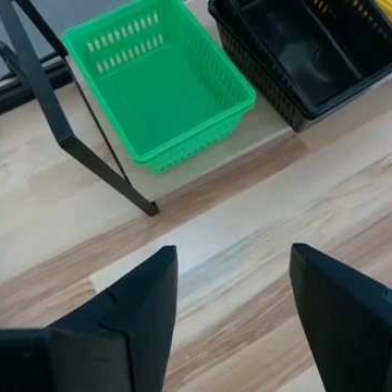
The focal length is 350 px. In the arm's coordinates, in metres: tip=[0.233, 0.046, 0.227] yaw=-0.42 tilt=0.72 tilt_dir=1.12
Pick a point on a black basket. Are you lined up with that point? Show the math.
Black basket: pixel (317, 44)
Where the gripper would land if lowered straight down: (206, 312)
Error right in the image: about 0.118 m
Error up in the image: about 0.266 m
Image right, in the arm's axes = (cos(yaw), sin(yaw)) = (cos(-0.42), sin(-0.42)) = (0.913, -0.408)
Image up, in the arm's axes = (-sin(yaw), cos(yaw)) = (0.408, 0.913)
Move = error right * image right + error up * image up = 0.118 * (0.913, -0.408) + 0.266 * (0.408, 0.913) = (0.216, 0.195) m
Goal = tip + move = (0.233, 0.046) + (0.216, 0.195) = (0.449, 0.241) m
Length of the move = sqrt(0.216^2 + 0.195^2) = 0.291 m
Lined up (within 0.02 m)? 0.291 >= 0.02, so no
